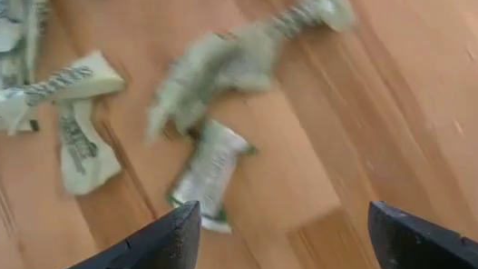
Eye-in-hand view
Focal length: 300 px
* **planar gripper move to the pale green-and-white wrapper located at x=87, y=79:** 0.100 m to the left; 0.043 m up
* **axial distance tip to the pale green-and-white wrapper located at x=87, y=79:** 0.059 m
